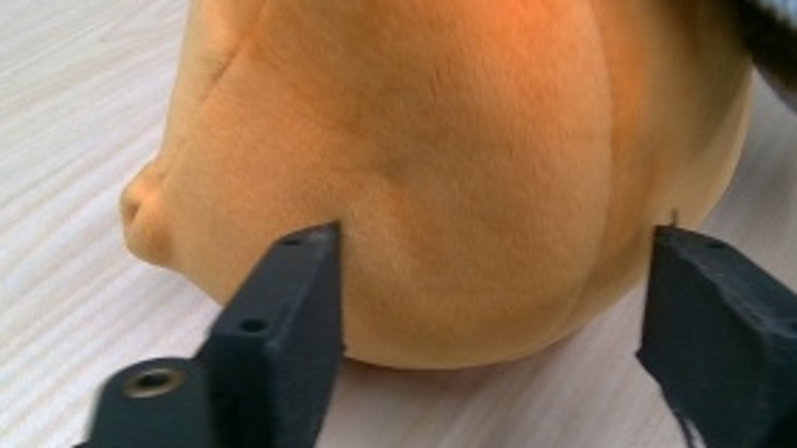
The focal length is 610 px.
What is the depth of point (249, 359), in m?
0.068
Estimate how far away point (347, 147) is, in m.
0.095
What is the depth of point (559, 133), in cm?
8.9
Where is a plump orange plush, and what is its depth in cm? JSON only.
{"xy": [466, 71], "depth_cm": 9.3}
